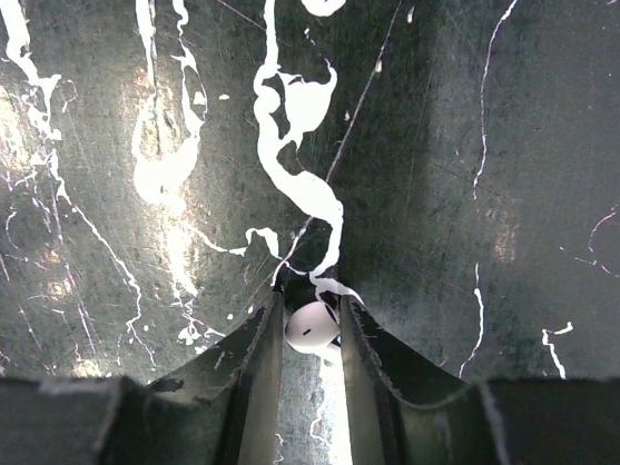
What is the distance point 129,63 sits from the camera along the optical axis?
0.122m

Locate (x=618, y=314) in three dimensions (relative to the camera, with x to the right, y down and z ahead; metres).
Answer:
(0.108, 0.029, 0.149)

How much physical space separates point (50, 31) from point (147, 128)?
0.112 feet

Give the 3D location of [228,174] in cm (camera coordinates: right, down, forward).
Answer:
(-2.5, -1.8, 13.4)

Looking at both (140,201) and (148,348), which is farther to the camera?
(148,348)

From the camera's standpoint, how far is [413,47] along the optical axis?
118 millimetres

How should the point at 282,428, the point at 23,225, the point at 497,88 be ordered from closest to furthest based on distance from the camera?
the point at 497,88
the point at 23,225
the point at 282,428

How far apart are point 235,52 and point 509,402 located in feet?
0.371

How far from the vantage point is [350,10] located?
0.377 ft

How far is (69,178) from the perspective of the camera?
13.6 centimetres

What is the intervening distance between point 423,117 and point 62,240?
122mm

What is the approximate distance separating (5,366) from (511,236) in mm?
192

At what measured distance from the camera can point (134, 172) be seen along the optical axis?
0.135 metres

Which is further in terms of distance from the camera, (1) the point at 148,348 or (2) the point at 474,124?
(1) the point at 148,348

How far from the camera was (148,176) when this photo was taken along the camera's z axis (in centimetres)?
13.5

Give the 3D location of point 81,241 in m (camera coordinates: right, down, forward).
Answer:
(-0.076, 0.003, 0.145)

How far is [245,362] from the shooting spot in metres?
0.087

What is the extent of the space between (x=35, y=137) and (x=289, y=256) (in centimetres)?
8.5

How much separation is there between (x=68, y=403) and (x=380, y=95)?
111 mm

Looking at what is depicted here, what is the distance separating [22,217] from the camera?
142 mm

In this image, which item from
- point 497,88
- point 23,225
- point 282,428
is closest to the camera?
point 497,88

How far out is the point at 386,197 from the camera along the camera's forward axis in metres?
0.135
